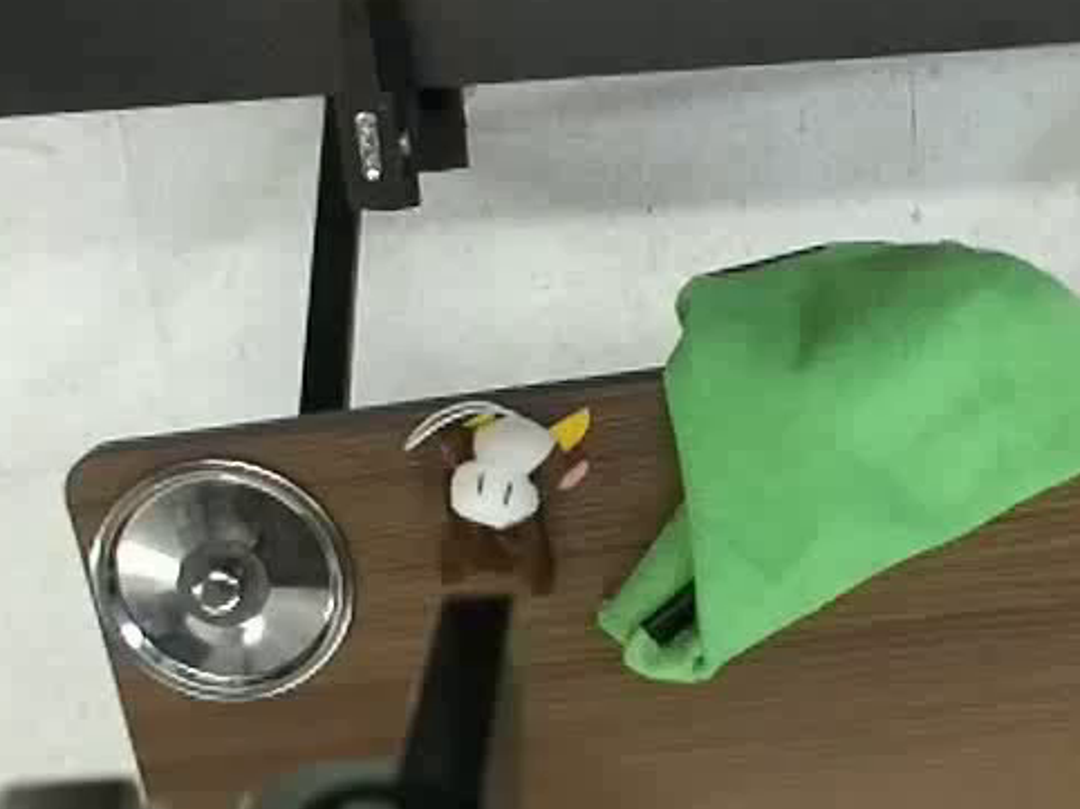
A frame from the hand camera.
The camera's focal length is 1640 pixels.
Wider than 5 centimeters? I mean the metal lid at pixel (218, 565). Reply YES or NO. YES
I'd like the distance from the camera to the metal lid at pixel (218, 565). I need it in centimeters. 62.7 centimeters
